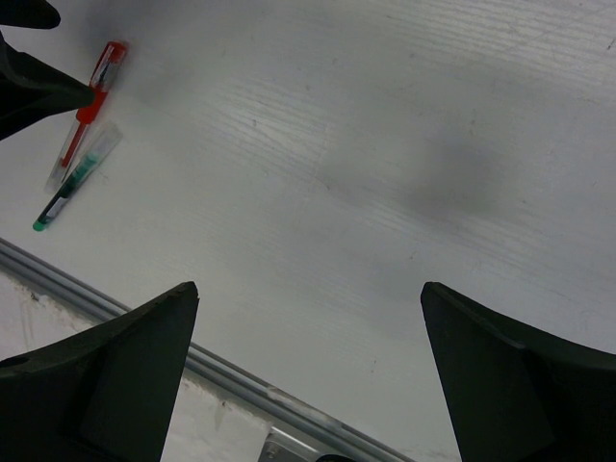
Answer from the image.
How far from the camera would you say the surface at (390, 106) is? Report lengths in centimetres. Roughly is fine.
20 cm.
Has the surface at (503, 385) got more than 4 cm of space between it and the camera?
Yes.
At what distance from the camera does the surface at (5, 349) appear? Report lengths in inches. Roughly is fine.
17 in.
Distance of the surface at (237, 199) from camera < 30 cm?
Yes.
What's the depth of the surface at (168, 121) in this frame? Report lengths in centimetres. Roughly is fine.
25 cm.
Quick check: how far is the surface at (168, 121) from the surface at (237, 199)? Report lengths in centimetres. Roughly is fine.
7 cm.
